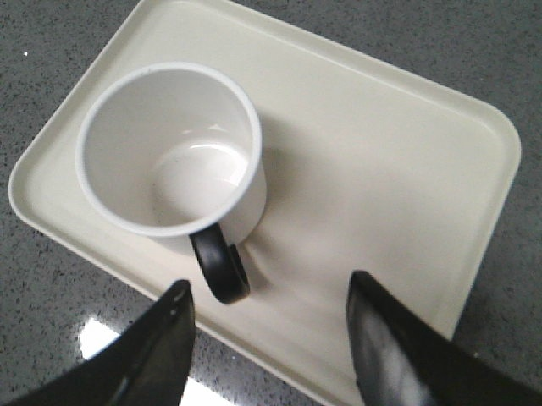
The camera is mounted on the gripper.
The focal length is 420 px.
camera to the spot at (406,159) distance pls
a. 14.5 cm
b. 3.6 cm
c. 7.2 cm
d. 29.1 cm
d
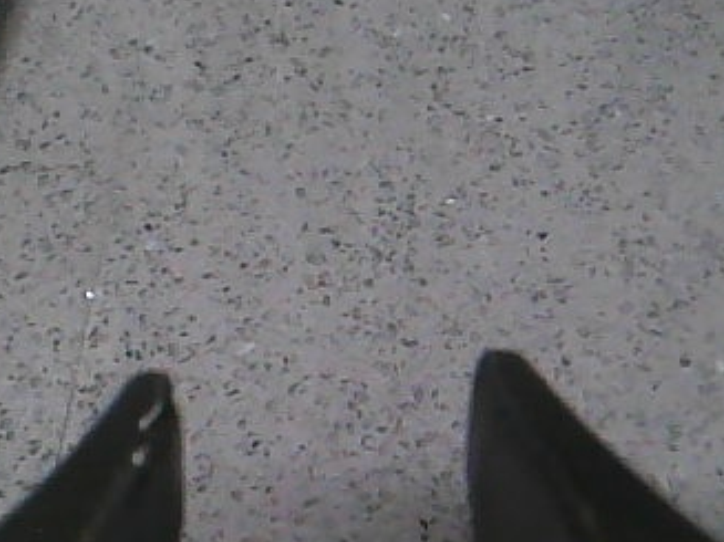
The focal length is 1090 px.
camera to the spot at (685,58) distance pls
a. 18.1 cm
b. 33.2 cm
b
